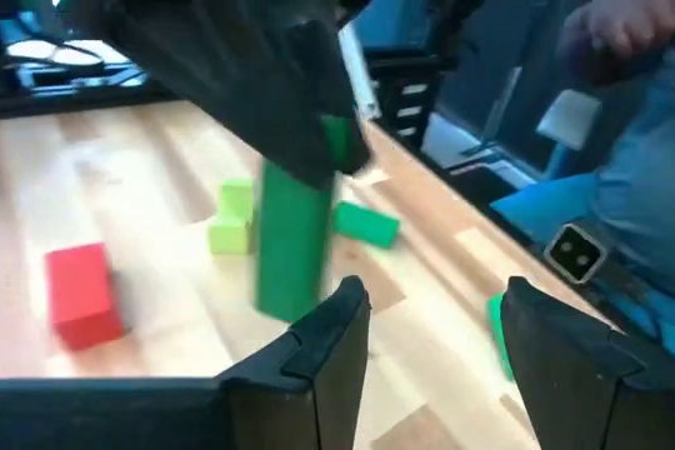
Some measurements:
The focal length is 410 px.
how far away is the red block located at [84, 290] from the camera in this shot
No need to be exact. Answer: 24 cm
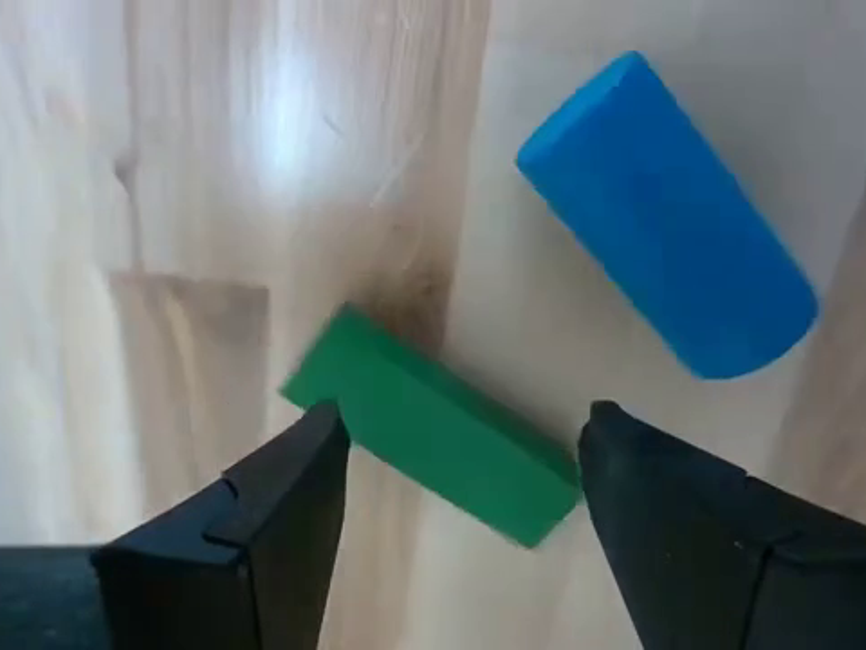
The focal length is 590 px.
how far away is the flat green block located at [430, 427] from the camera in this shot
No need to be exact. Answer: 14 cm
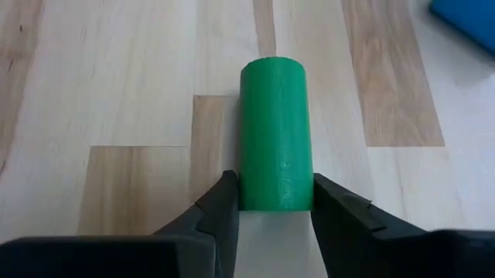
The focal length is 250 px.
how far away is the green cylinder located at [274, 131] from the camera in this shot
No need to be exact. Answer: 9 cm
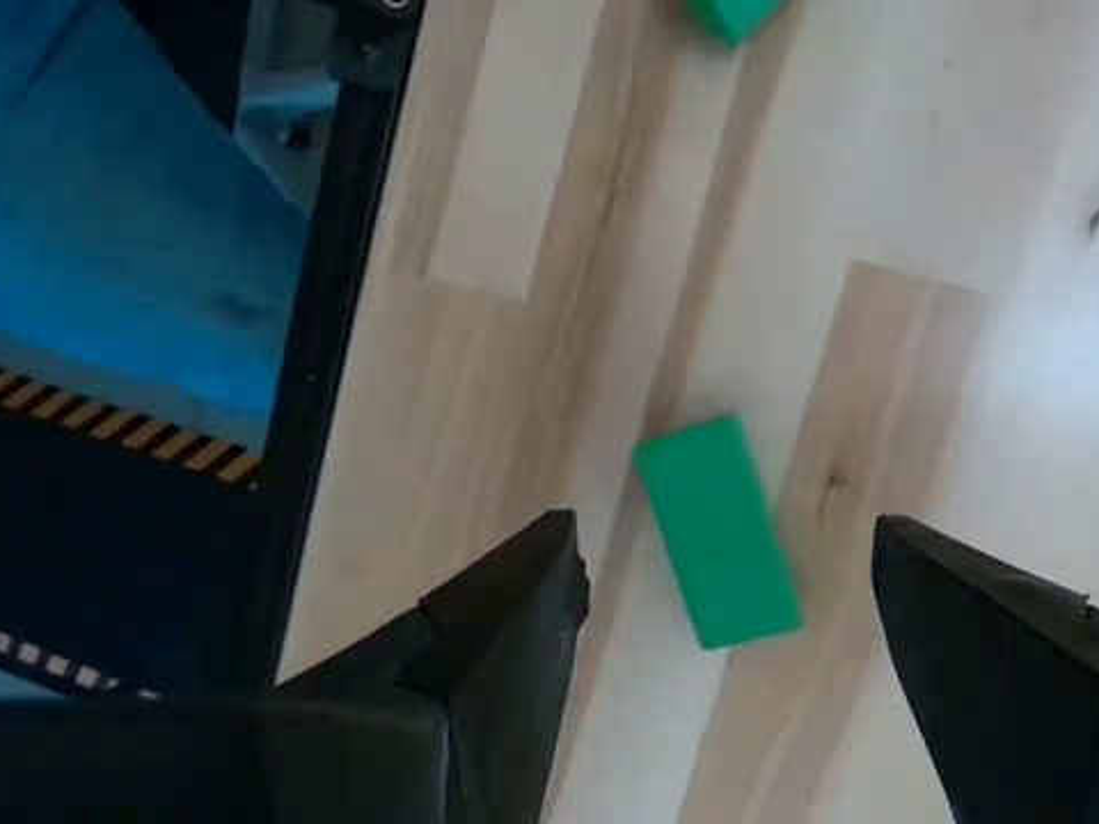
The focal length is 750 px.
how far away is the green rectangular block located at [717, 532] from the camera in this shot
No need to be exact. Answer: 20 cm
